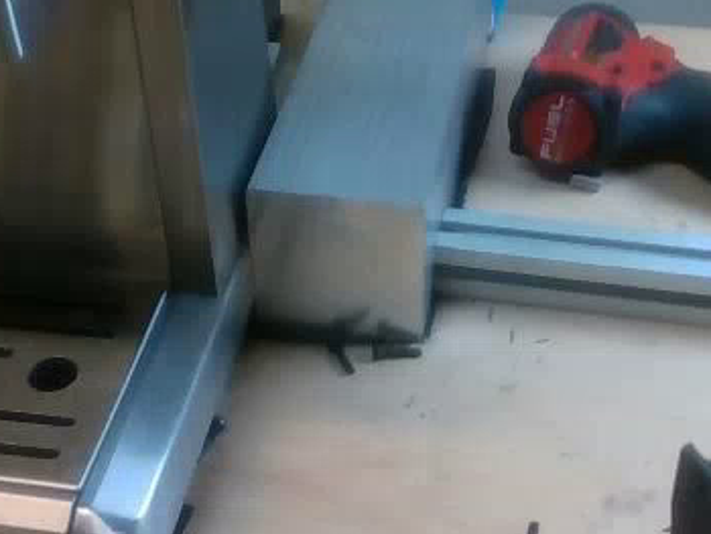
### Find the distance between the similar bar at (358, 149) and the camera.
About 21.9 in from the camera.

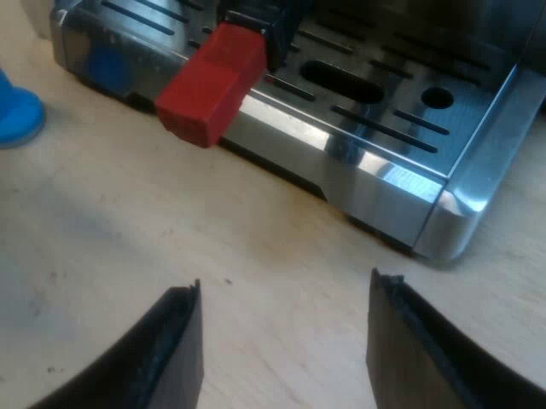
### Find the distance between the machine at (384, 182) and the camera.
About 11.4 in from the camera.

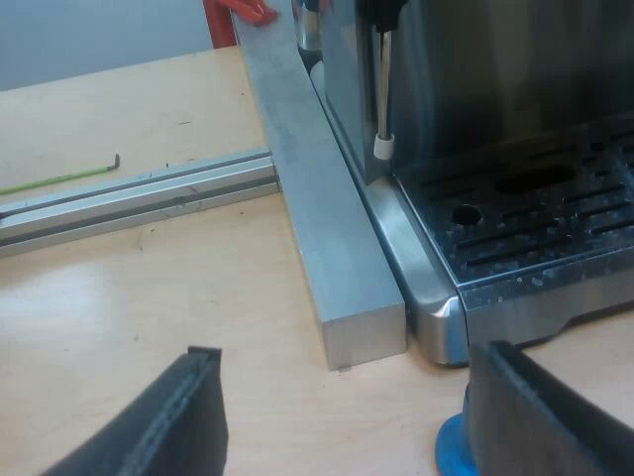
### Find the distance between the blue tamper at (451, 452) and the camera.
About 12.4 in from the camera.

